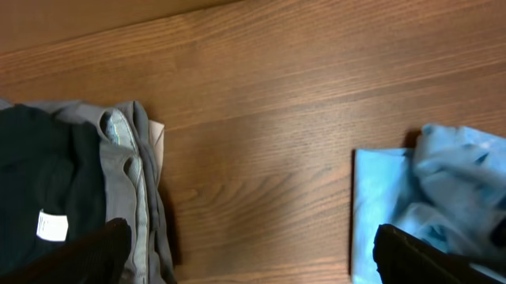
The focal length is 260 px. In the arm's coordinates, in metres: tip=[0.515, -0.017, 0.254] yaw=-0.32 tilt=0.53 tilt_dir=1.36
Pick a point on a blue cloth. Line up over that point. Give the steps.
Blue cloth: pixel (431, 186)
Where the gripper would land: (264, 181)
Error right in the picture ~ 0.206 m
Error up in the picture ~ -0.001 m
Picture right, in the arm's axes = (cos(yaw), sin(yaw)) = (cos(-0.32), sin(-0.32)) = (0.949, -0.315)
Picture up, in the arm's axes = (-sin(yaw), cos(yaw)) = (0.315, 0.949)
Move = error right * picture right + error up * picture up = 0.206 * (0.949, -0.315) + (-0.001) * (0.315, 0.949) = (0.195, -0.066) m
Goal = tip + move = (0.515, -0.017) + (0.195, -0.066) = (0.710, -0.083) m
Distance to move = sqrt(0.195**2 + (-0.066)**2) = 0.206 m
Lined up before the move (within 0.02 m)? 0.206 >= 0.02, so no
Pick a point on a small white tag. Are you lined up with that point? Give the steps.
Small white tag: pixel (53, 224)
Where the gripper would land: (264, 181)
Error right in the picture ~ -0.221 m
Error up in the picture ~ -0.042 m
Picture right, in the arm's axes = (cos(yaw), sin(yaw)) = (cos(-0.32), sin(-0.32)) = (0.949, -0.315)
Picture up, in the arm's axes = (-sin(yaw), cos(yaw)) = (0.315, 0.949)
Move = error right * picture right + error up * picture up = -0.221 * (0.949, -0.315) + (-0.042) * (0.315, 0.949) = (-0.223, 0.030) m
Goal = tip + move = (0.515, -0.017) + (-0.223, 0.030) = (0.292, 0.013) m
Distance to move = sqrt((-0.223)**2 + 0.030**2) = 0.225 m
Lined up (within 0.02 m)? 0.225 >= 0.02, so no
